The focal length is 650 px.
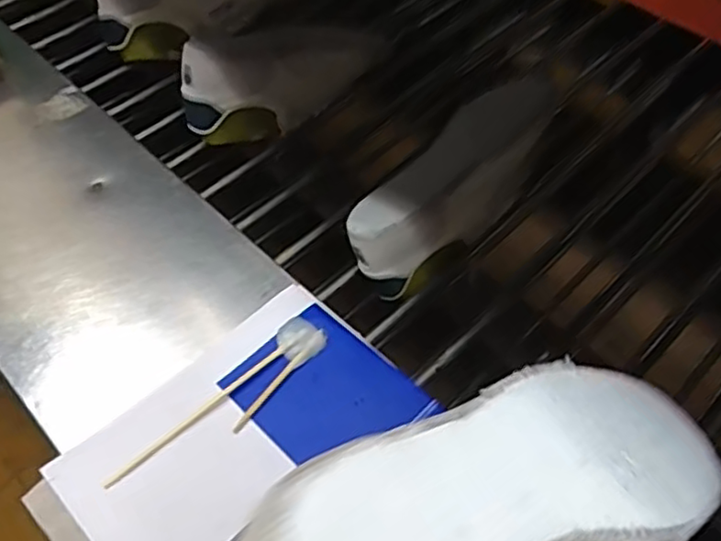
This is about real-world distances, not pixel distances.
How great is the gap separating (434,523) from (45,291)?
0.488m

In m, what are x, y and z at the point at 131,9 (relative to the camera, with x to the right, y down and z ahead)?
(-0.280, -0.320, 0.801)

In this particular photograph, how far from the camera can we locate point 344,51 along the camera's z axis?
29.57 inches

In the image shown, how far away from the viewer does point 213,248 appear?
0.620 m

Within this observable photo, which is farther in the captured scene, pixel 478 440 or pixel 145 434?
pixel 145 434

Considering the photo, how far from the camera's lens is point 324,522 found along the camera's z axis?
213 millimetres

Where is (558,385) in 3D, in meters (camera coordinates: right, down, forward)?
(0.098, 0.057, 0.323)

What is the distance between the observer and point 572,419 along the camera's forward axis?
0.309m

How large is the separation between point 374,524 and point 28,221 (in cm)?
55.4

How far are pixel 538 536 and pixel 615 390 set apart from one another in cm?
11.6

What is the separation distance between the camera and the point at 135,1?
2.602 ft

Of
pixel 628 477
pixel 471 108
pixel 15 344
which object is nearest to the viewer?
pixel 628 477

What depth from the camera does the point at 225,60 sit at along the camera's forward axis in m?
0.674

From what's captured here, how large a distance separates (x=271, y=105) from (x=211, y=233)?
0.592 feet

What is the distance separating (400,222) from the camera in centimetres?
57.6

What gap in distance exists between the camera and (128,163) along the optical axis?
69.3 cm

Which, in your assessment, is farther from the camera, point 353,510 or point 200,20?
point 200,20

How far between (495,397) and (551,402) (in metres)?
0.032

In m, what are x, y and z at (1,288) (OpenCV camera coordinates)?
(-0.331, 0.016, 0.602)

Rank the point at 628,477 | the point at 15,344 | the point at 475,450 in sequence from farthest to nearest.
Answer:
the point at 15,344 → the point at 628,477 → the point at 475,450

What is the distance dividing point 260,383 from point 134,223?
0.228 metres

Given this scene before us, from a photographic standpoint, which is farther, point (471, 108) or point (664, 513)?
point (471, 108)

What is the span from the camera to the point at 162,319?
0.576 metres
